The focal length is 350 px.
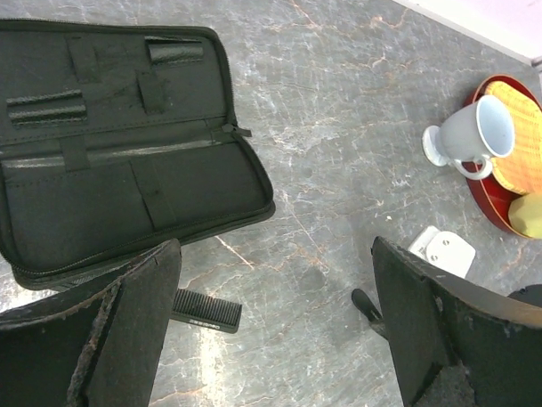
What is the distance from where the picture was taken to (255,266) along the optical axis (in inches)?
14.48

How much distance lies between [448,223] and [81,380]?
54.9cm

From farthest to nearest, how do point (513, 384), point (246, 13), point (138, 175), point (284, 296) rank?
point (246, 13)
point (284, 296)
point (138, 175)
point (513, 384)

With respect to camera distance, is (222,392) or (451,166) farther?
(451,166)

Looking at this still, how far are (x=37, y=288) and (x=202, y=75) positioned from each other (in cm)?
23.9

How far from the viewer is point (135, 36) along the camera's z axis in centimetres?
32.4

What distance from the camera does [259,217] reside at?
1.103ft

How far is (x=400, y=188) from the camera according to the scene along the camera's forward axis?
19.21 inches

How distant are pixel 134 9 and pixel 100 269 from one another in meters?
0.258

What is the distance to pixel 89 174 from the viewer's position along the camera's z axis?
29.8cm

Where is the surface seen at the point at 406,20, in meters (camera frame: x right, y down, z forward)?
(0.219, -0.295, 0.553)

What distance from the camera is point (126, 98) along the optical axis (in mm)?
321

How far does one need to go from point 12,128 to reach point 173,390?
258mm

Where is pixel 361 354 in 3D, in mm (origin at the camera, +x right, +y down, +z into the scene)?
(109, 182, 414)

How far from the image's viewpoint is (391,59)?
1.708 ft

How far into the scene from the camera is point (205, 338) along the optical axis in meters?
0.333

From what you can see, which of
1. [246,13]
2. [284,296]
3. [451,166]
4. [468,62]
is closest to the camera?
[284,296]

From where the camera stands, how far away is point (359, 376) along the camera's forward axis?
407 mm

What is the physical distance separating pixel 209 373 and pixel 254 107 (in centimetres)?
28.1

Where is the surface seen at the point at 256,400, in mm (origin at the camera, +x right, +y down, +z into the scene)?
(-14, 197, 347)

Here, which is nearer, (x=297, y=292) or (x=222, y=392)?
(x=222, y=392)

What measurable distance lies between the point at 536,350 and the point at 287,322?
339 millimetres
